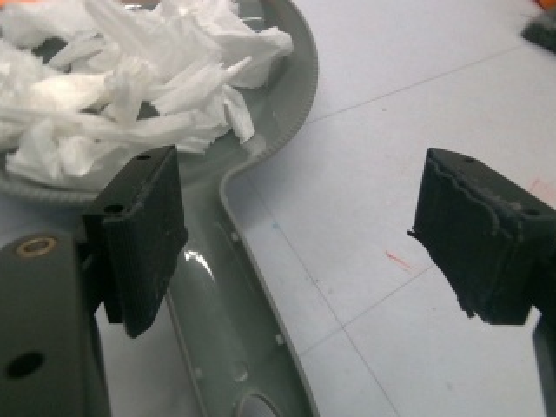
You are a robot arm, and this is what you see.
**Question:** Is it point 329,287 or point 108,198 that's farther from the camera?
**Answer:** Point 329,287

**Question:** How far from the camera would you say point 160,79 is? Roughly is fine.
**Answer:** 153 millimeters

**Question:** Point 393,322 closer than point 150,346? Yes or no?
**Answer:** No

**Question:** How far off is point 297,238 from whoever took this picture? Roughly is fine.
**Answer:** 161 millimeters

